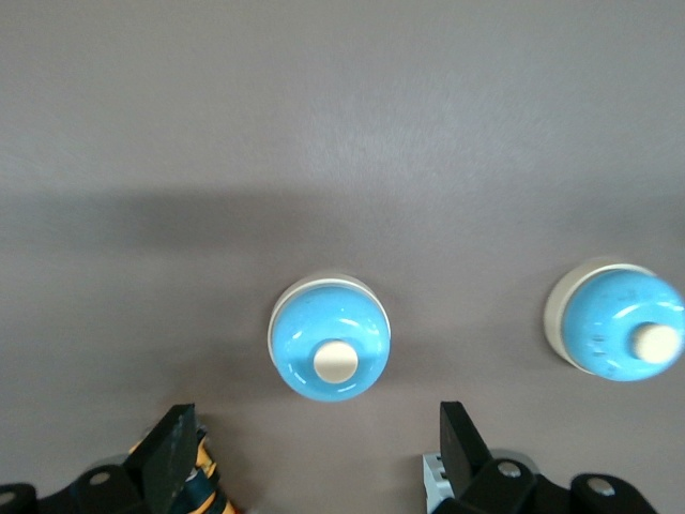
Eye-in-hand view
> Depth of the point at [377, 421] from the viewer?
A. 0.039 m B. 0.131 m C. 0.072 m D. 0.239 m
D
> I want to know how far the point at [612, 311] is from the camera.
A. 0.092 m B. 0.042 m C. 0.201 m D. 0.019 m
C
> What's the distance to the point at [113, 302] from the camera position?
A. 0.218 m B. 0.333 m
A
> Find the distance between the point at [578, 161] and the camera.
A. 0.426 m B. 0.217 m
B
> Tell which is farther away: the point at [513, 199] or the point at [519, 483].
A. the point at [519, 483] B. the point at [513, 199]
B
